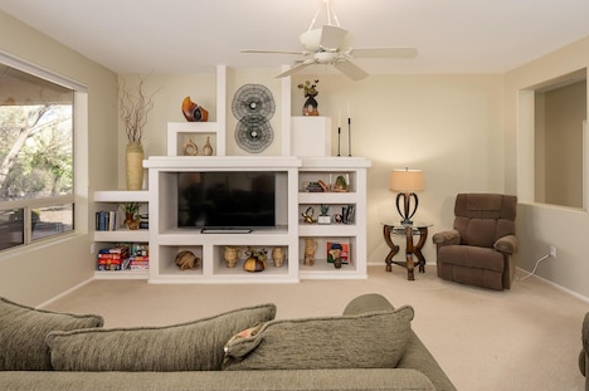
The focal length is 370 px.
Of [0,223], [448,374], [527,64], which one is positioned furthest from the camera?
[527,64]

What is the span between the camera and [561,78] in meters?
4.05

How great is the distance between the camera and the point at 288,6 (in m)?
2.87

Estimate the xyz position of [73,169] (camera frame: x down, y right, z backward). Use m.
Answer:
(-0.32, -2.56, -4.27)

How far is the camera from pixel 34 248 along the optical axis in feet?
11.7

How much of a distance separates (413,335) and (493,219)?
11.4 ft

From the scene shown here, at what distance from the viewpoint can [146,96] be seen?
16.3 ft

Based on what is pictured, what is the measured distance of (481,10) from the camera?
2.98 meters

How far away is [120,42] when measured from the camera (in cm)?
371

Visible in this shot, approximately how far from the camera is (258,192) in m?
4.60

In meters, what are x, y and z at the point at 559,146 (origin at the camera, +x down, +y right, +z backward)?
(-0.71, 3.75, -5.27)

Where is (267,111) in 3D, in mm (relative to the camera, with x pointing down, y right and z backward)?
(-1120, -357, -4828)

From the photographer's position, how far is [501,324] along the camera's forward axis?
10.4 feet

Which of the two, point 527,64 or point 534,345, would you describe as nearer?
point 534,345

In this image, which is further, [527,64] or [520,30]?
[527,64]

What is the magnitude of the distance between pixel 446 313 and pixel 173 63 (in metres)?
4.06

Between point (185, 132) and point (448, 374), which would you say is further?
point (185, 132)

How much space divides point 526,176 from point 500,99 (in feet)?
3.60

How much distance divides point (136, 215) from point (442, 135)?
416 centimetres

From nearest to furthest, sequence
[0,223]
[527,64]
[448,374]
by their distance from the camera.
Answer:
[448,374] < [0,223] < [527,64]

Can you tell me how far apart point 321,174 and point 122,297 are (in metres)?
2.75

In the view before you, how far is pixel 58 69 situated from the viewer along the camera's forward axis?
3700 mm

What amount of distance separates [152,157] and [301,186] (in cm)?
189
